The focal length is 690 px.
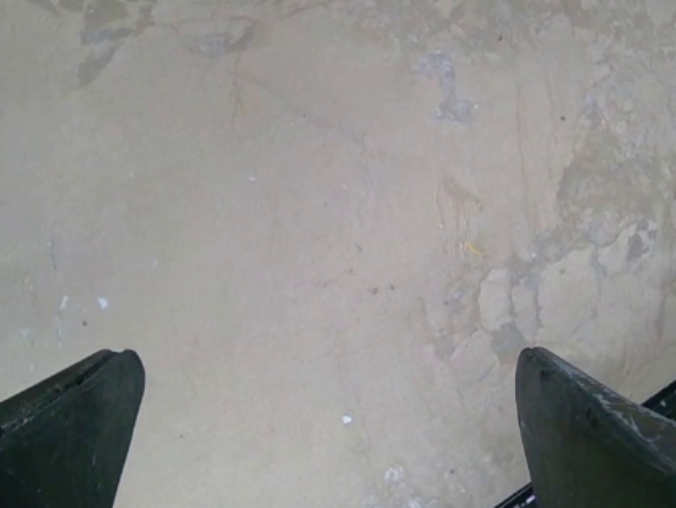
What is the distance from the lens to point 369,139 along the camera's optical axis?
1.545 ft

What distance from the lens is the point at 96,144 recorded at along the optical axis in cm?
43.2

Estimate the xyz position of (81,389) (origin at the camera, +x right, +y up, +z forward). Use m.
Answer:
(-0.044, -0.023, 0.118)

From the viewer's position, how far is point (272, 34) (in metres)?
0.472

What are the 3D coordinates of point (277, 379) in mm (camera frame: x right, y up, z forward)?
(-37, -78, 426)

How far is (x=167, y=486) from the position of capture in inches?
15.81

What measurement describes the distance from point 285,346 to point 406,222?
4.59 inches

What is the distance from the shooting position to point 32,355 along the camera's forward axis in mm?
401

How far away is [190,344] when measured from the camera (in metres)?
0.420

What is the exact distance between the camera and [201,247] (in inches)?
17.04

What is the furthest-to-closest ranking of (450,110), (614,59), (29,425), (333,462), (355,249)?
1. (614,59)
2. (450,110)
3. (355,249)
4. (333,462)
5. (29,425)

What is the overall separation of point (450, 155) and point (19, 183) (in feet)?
0.921

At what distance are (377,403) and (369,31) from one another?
259mm

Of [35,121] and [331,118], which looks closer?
[35,121]

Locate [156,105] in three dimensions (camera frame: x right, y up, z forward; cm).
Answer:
(-11.7, 9.6, 44.5)

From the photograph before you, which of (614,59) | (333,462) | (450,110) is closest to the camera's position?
(333,462)

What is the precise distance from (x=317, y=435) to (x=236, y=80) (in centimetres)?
23.7

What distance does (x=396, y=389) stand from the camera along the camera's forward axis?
0.440 metres

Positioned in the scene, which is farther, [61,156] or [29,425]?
[61,156]

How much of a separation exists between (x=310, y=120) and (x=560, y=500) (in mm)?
378

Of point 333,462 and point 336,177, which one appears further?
point 336,177

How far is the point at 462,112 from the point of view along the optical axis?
0.490 metres

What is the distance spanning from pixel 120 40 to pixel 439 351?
0.291 meters
